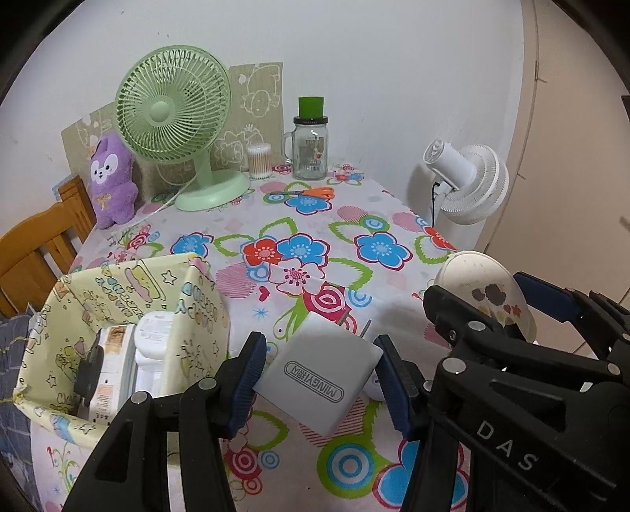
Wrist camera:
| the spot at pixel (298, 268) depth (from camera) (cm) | 30.6 |
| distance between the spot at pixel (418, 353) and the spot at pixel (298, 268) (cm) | 17.5 |
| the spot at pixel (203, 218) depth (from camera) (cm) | 39.8 |
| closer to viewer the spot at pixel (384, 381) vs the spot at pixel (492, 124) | spot at pixel (384, 381) |
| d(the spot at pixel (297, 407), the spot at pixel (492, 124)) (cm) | 118.7 |
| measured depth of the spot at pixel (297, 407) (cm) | 8.3 |
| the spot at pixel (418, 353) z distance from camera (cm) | 21.9 |
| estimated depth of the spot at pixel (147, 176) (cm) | 46.2 |
